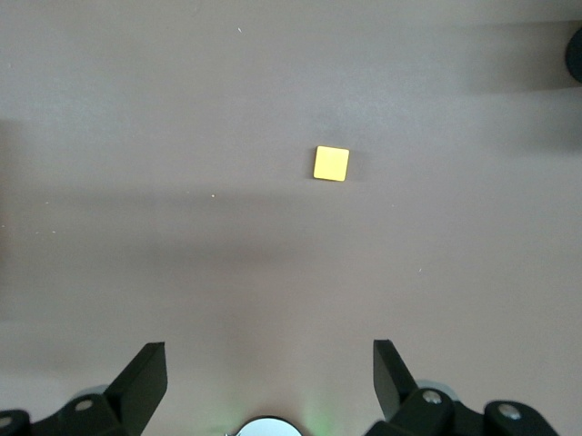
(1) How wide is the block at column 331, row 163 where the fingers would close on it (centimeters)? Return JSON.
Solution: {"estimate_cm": 5.3}
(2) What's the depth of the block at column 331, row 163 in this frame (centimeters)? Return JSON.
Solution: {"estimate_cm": 55.9}
